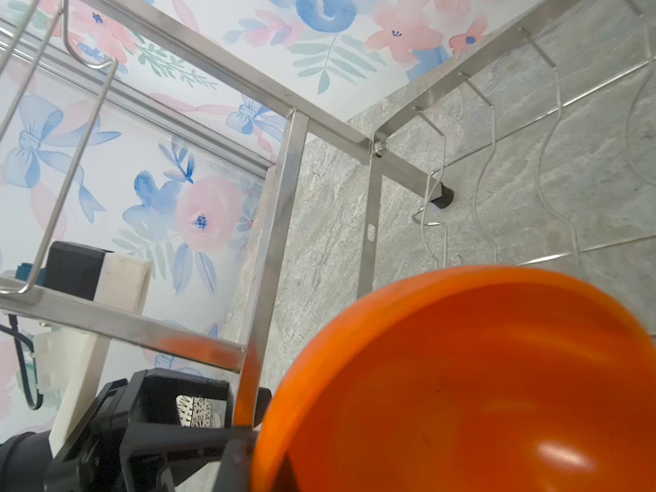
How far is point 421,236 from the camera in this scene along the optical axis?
1.081 feet

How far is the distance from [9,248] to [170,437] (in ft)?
1.769

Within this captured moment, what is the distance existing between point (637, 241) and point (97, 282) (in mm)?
264

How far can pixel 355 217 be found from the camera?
1.361ft

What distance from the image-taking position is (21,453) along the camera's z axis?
0.141 meters

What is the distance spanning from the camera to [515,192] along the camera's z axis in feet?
0.908

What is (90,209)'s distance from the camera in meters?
0.545

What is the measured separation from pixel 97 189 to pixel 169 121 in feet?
0.553

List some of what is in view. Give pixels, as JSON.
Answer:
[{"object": "plain orange bowl", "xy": [464, 423]}]

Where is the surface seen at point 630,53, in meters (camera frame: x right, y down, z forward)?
(0.170, -0.104, 0.254)

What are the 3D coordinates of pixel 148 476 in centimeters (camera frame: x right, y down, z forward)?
(-7.0, 8.5, 13.0)

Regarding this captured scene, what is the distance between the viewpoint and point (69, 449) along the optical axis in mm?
129

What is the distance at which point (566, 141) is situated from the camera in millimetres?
263

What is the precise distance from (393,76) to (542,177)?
0.234 meters

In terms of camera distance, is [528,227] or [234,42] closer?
[528,227]

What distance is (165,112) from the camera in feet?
1.977

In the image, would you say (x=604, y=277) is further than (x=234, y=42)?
No

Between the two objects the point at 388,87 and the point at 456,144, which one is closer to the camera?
the point at 456,144
